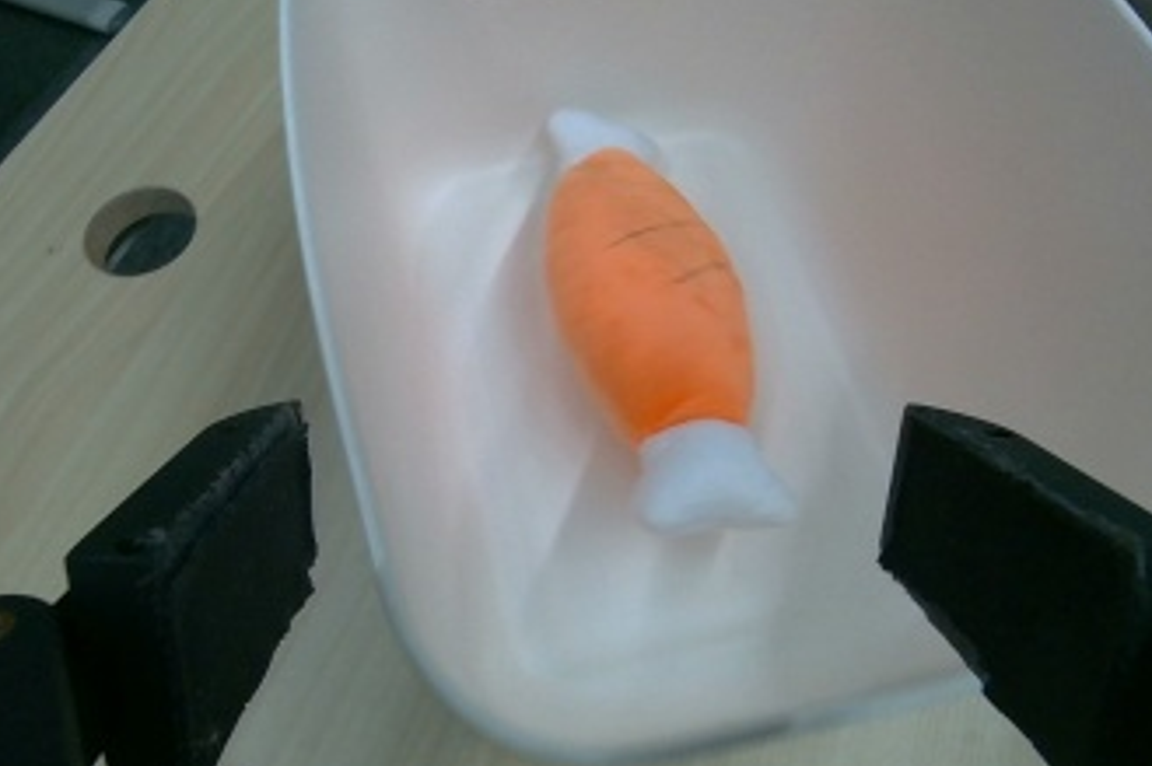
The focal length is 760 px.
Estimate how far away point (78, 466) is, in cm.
28.7
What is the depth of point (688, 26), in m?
0.307
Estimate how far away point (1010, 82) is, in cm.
22.8
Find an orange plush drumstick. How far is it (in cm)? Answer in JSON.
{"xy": [642, 281], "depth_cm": 25.3}
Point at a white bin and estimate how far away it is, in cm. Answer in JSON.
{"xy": [978, 190], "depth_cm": 24.4}
